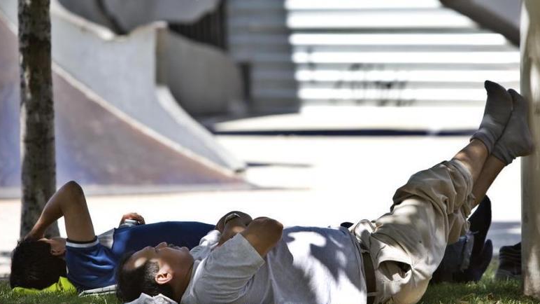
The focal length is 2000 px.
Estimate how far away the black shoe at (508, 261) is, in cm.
1208.6
